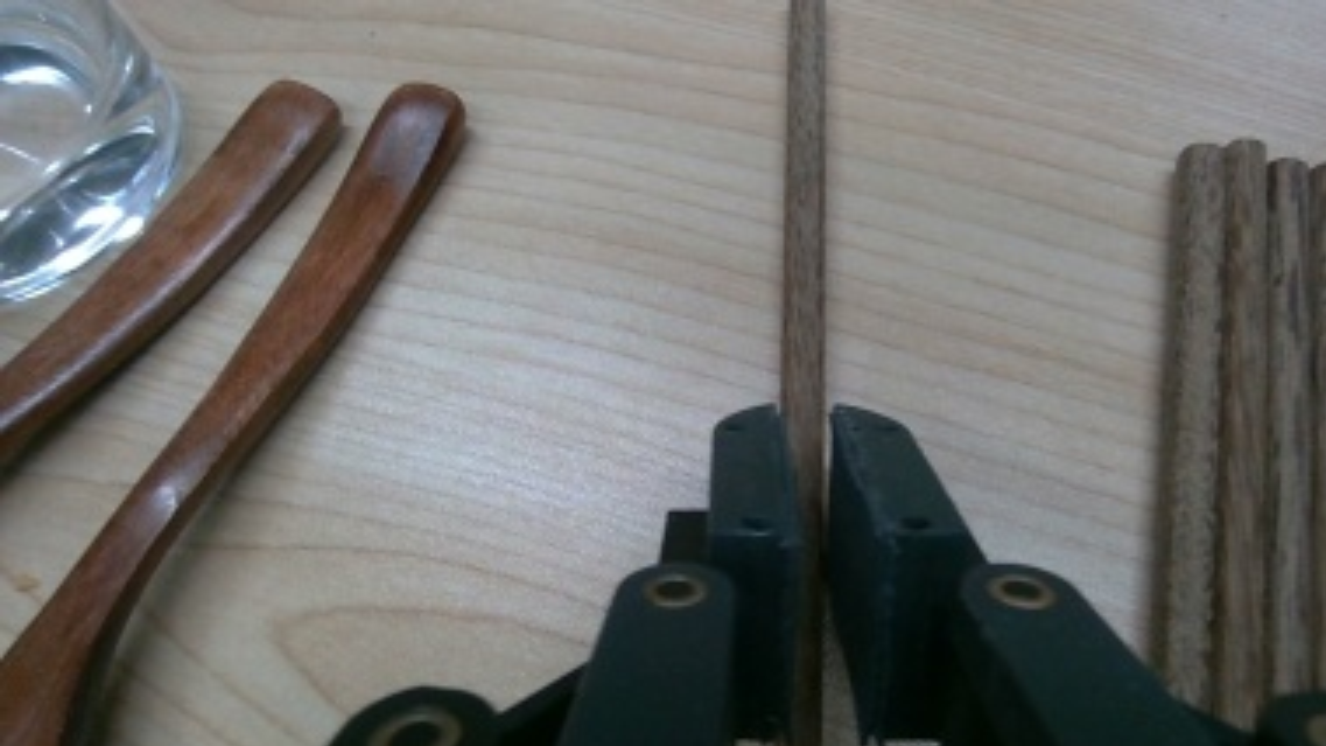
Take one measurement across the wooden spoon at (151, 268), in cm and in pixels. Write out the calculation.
Actual size ~ 1.4 cm
Opposite edges: (130, 248), (189, 303)
Apparent size = sqrt((189 - 130)**2 + (303 - 248)**2) = 81 px
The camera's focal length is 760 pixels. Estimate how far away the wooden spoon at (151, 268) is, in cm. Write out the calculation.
Distance from the camera = focal length * actual size / apparent size = 760 * 1.4 / 81 = 13.1 cm
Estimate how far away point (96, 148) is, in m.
0.132
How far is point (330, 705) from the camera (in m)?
0.104
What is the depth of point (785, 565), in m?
0.073
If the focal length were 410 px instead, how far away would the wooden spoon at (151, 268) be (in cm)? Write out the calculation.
Distance from the camera = focal length * actual size / apparent size = 410 * 1.4 / 81 = 7.1 cm
